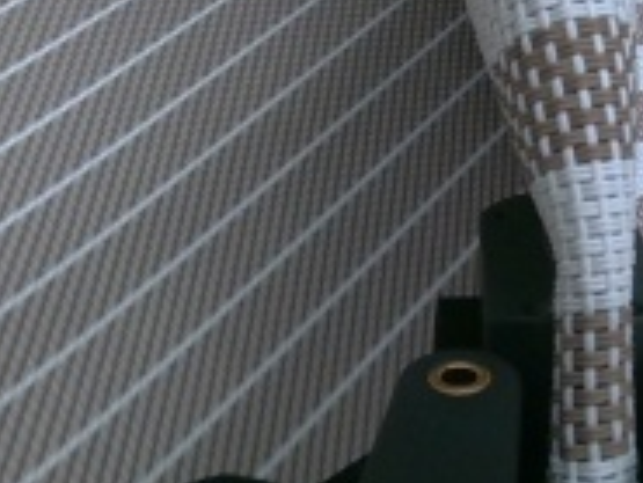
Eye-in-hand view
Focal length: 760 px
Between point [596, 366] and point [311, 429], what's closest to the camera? Point [596, 366].
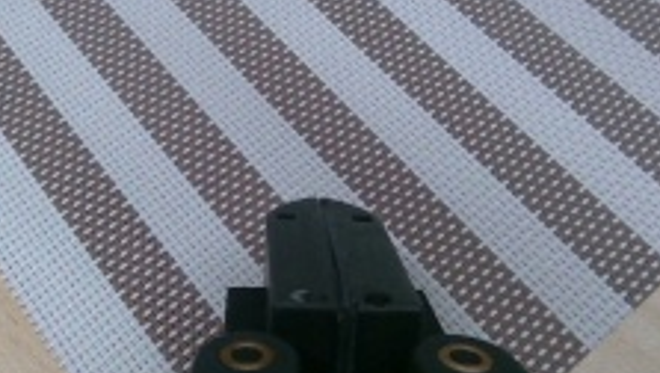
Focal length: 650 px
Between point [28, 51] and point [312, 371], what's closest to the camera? Point [312, 371].
